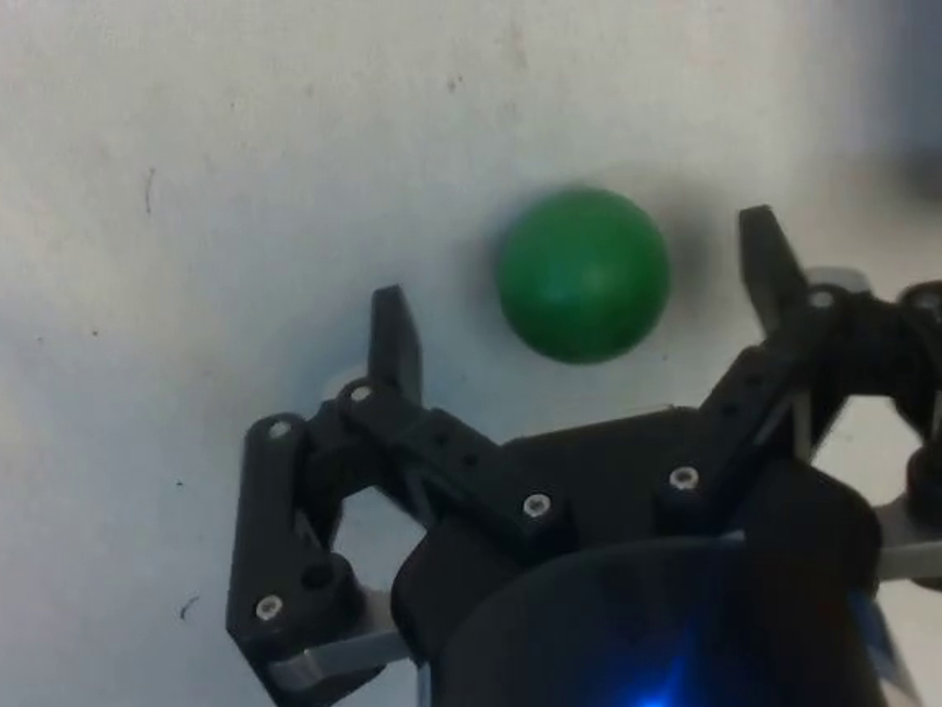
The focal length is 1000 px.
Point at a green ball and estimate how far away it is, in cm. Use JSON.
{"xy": [582, 268], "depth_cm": 23.5}
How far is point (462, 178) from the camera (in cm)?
25.7
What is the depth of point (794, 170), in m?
0.260
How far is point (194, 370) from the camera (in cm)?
29.4
